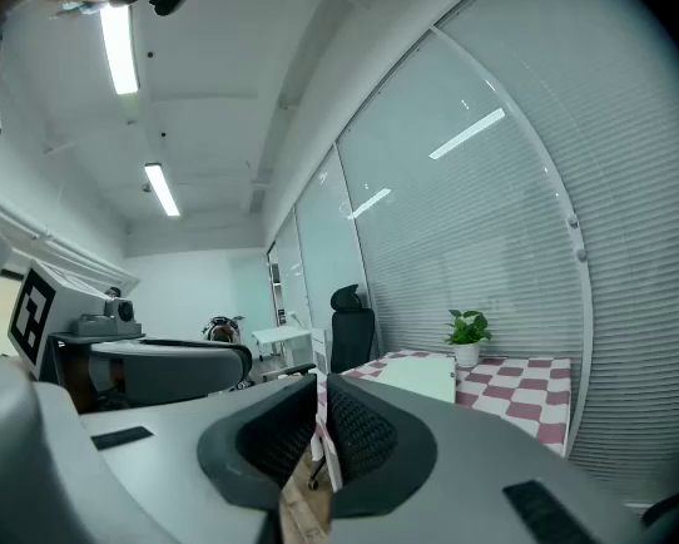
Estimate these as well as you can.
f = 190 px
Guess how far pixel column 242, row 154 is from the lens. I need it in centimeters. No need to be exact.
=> 248 cm.
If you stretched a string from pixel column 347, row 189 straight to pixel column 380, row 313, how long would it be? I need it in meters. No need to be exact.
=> 0.95 m.
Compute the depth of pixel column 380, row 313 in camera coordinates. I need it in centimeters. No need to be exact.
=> 124 cm.
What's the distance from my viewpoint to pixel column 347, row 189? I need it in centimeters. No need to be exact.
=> 142 cm.
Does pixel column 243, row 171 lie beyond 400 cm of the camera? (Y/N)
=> N.
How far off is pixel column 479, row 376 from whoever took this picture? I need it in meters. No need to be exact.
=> 0.52 m.
